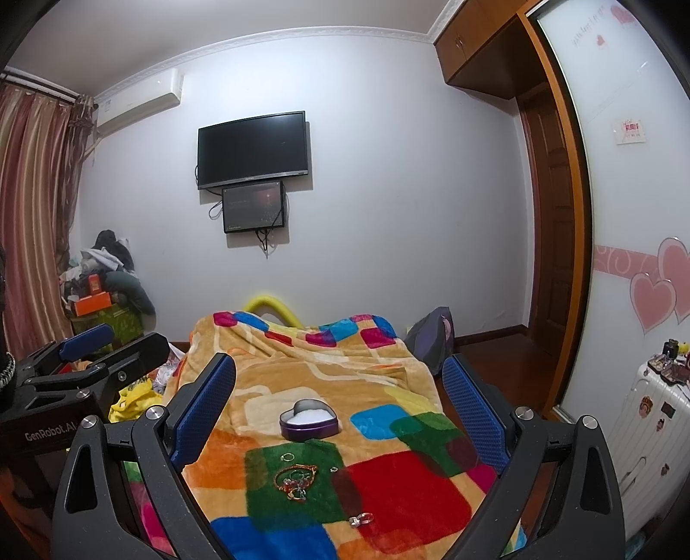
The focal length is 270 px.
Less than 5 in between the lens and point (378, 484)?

nope

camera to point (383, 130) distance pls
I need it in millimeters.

1508 mm

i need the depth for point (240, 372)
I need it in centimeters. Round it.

61 cm

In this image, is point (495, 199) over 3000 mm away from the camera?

nope

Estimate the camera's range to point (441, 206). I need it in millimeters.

1630 mm

